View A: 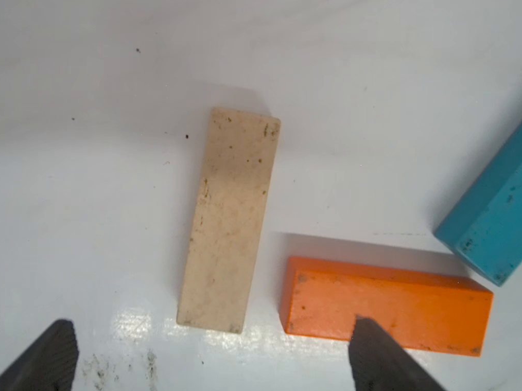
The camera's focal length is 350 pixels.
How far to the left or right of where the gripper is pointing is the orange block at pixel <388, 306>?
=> right 3.0 inches
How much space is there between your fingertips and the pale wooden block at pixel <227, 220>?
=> about 2.1 inches
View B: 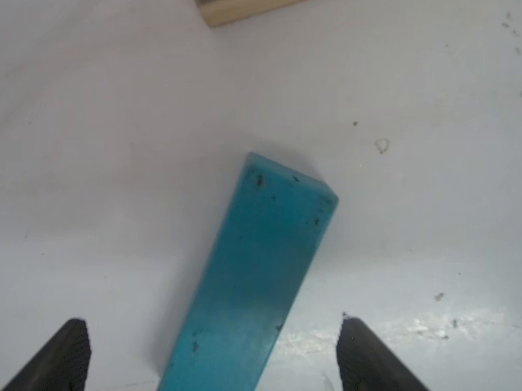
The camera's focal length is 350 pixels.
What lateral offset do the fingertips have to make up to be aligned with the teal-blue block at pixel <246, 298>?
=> right 0.4 inches
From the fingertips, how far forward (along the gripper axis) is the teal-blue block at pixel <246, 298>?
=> about 0.6 inches
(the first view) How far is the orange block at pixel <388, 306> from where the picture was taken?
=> about 5.9 inches
